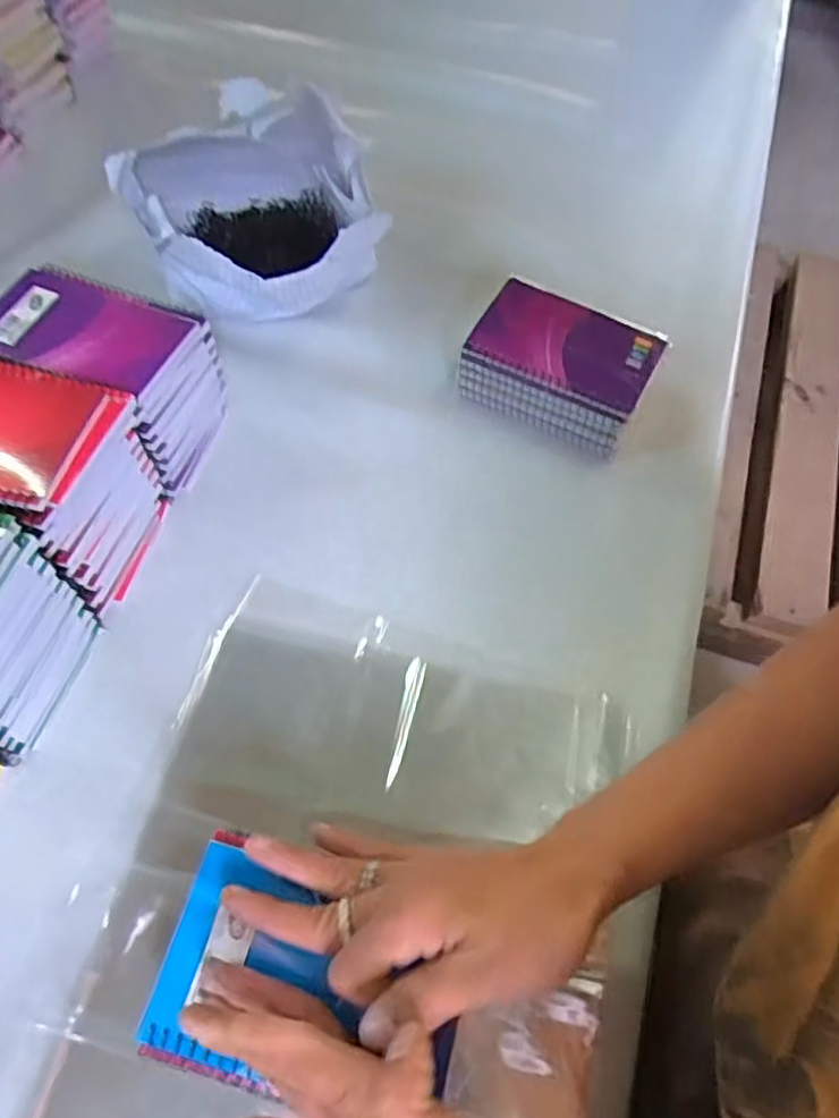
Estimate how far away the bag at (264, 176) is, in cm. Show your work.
Edge pixels: (222, 84), (348, 291)
Physical span ≈ 19.7 cm
Span in the image = √((348 − 222)² + (291 − 84)²) = 242 px
Focal length ≈ 690 px
Distance = focal length × physical span ÷ span in the image = 690 × 19.7 ÷ 242 = 56.2 cm
